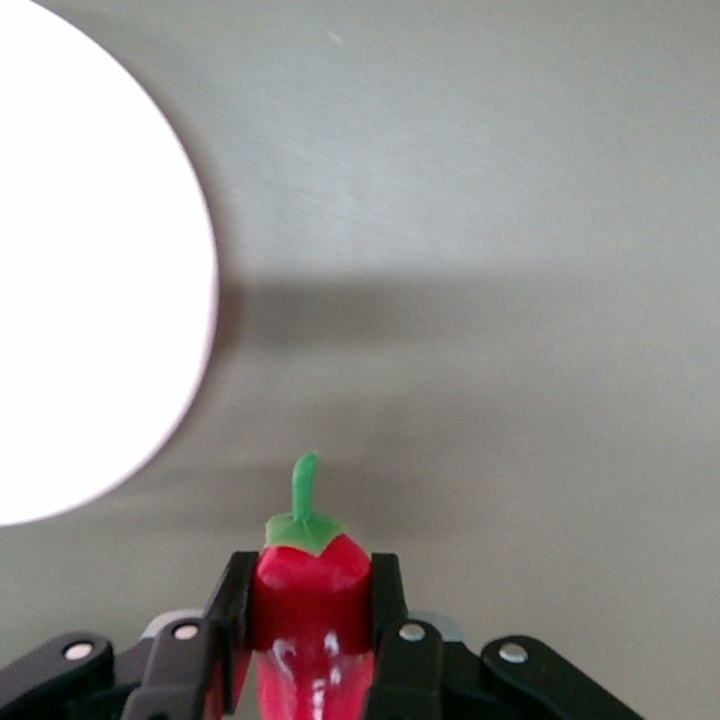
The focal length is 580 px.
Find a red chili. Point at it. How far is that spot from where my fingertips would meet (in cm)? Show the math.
Where the fingertips would meet: at (313, 586), depth ≈ 16.4 cm
Red chili: at (312, 573), depth ≈ 13.7 cm
Ahead = object depth - fingertip depth = 13.7 - 16.4 = -2.7 cm
Right of the fingertips ≈ 0.2 cm
Down from the fingertips ≈ -1.3 cm
Total distance = √(ahead² + right² + down²) = √((-2.7)² + 0.2² + (-1.3)²) = 3.0 cm
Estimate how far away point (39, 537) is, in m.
0.26
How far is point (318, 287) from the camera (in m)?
0.24
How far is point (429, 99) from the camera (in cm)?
22.4
